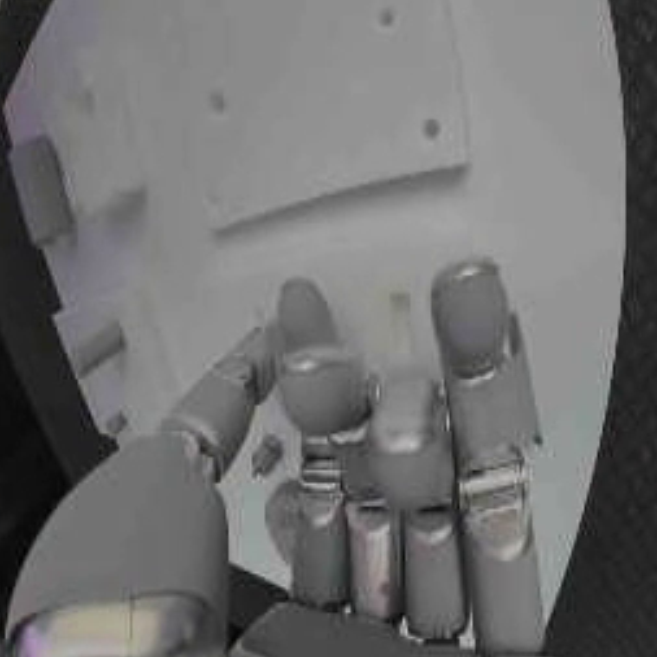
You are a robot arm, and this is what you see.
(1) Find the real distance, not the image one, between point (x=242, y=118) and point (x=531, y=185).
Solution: About 105 mm
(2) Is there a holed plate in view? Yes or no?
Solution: Yes
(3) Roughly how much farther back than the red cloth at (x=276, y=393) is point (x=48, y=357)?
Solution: Not found
